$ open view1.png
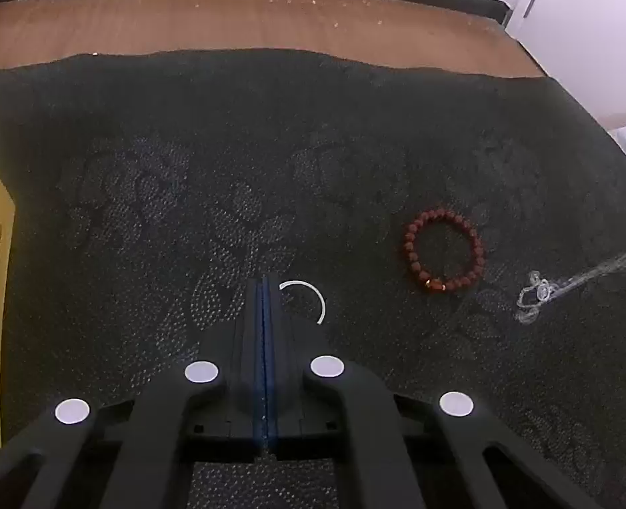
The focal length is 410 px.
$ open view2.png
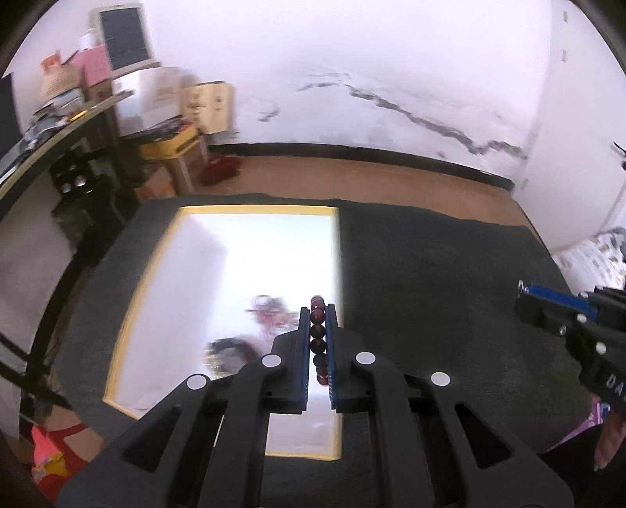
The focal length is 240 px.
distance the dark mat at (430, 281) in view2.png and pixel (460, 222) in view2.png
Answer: 22.6 cm
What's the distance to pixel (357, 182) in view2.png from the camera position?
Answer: 138.8 cm
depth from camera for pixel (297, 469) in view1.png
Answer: 19.0 cm
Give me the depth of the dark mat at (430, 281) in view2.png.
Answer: 38.7 cm
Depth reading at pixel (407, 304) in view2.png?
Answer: 35.9 cm
